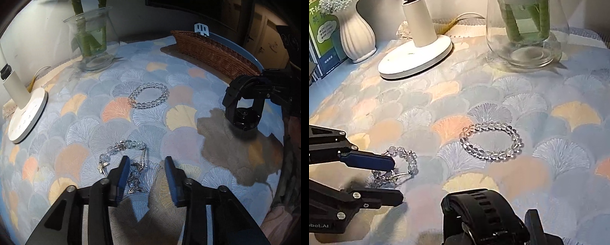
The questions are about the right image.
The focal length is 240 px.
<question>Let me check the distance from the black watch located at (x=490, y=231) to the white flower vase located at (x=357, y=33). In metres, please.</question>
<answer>approx 0.627 metres</answer>
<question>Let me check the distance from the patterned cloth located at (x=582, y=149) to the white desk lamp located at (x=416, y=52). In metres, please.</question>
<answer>approx 0.375 metres</answer>
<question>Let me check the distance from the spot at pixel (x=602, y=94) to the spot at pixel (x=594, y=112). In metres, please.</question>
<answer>approx 0.043 metres</answer>
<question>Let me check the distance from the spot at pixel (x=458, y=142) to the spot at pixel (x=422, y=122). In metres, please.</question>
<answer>approx 0.070 metres</answer>
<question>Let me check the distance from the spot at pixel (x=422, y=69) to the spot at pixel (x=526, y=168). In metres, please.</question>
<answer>approx 0.285 metres</answer>
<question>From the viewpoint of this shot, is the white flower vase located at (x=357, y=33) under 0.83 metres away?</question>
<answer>yes</answer>
